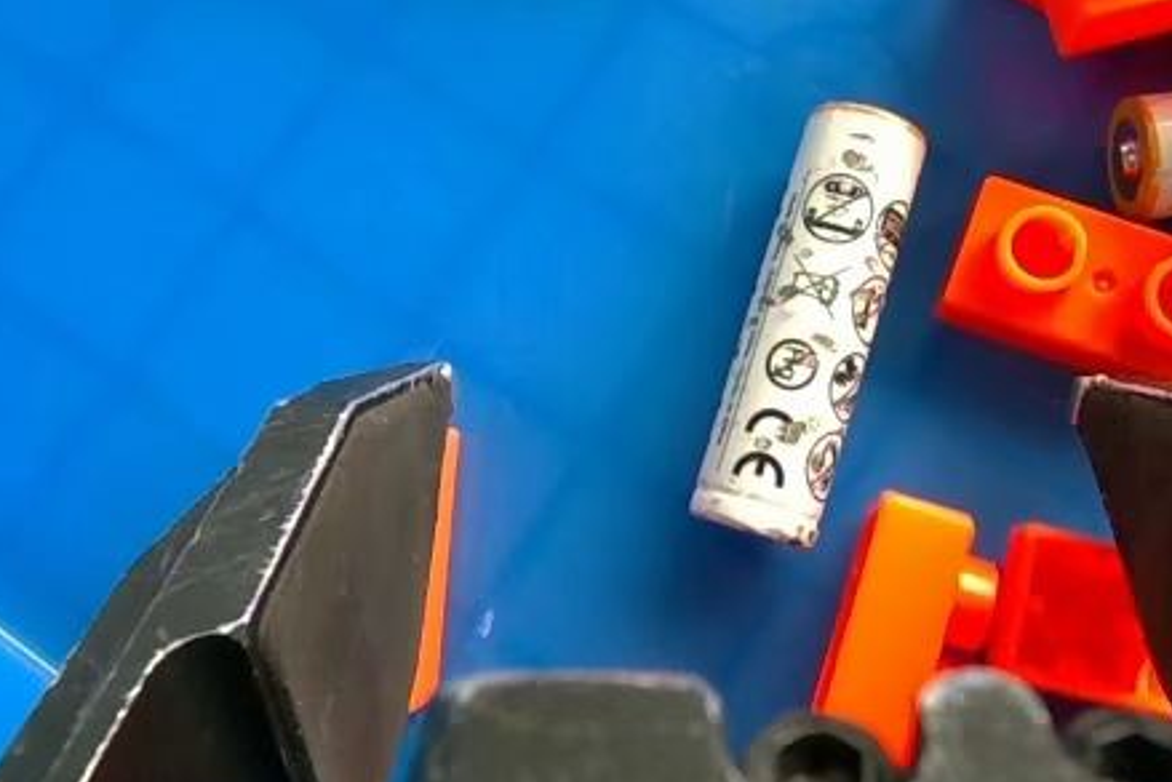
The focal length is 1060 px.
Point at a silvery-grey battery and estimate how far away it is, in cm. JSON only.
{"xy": [810, 321], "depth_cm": 11.6}
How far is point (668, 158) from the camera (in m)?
0.133
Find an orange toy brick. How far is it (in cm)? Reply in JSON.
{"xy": [1090, 289], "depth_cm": 11.8}
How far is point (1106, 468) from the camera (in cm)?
10.6
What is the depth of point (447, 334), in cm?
12.9
